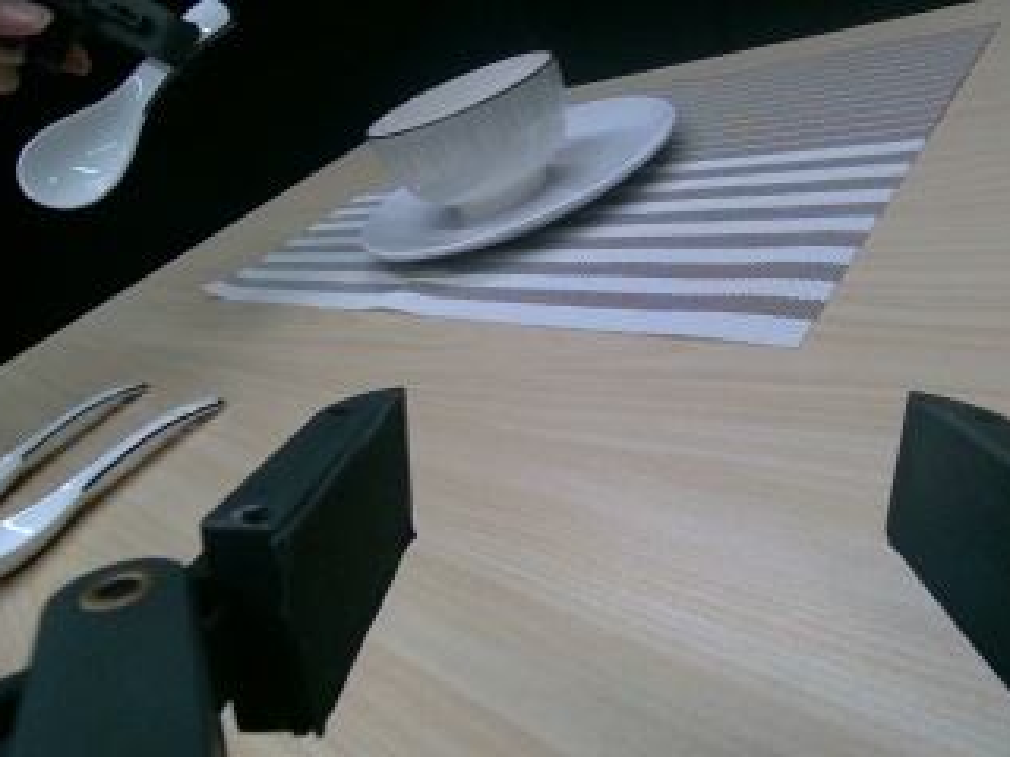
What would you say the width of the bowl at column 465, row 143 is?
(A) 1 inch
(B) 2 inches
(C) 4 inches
(C)
